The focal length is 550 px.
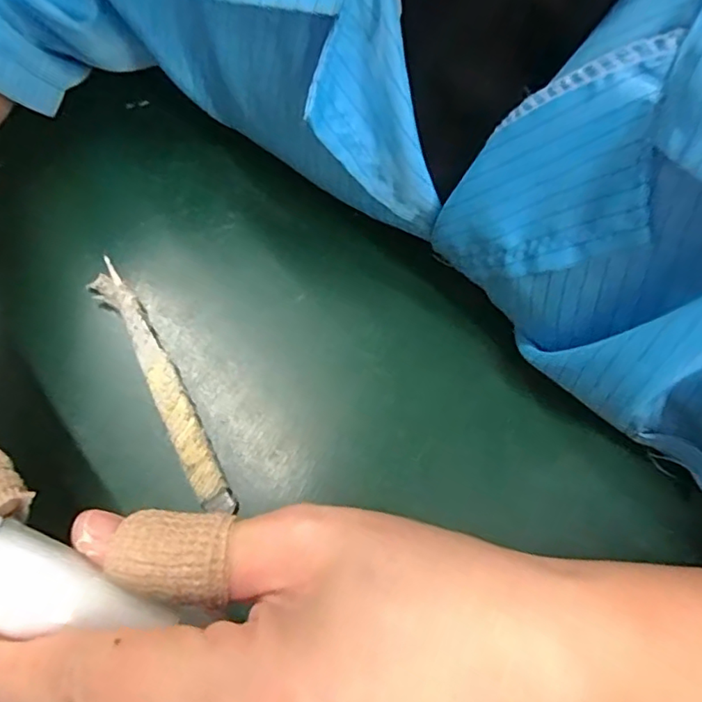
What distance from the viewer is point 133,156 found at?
28.8 centimetres

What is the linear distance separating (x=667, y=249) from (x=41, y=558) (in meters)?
0.170

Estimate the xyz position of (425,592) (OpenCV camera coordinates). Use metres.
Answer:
(0.015, 0.049, 0.108)

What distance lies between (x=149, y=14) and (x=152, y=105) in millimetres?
79

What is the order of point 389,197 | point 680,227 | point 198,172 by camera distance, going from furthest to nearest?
1. point 198,172
2. point 389,197
3. point 680,227

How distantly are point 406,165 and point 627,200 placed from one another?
0.071 meters

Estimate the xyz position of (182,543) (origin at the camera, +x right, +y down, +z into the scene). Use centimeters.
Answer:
(-3.9, 4.4, 12.1)

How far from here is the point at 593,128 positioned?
147 mm

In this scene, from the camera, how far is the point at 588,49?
0.459 feet

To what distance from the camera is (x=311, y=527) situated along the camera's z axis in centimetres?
12.3

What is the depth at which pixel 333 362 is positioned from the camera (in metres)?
0.253

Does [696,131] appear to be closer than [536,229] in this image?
Yes

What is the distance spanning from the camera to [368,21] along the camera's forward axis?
0.561ft

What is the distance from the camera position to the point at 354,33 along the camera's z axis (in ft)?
0.570

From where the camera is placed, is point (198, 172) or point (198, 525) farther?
point (198, 172)

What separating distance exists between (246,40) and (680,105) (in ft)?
0.480

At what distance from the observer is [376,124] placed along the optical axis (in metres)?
0.187

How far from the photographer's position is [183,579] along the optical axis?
11.8 centimetres

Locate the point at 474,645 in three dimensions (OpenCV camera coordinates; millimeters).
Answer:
(25, 60, 108)

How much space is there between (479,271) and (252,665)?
158 millimetres

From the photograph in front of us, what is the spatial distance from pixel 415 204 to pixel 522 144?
0.048 m

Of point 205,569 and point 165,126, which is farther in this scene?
point 165,126

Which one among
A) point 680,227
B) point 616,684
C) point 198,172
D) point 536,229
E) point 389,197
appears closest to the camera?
point 616,684
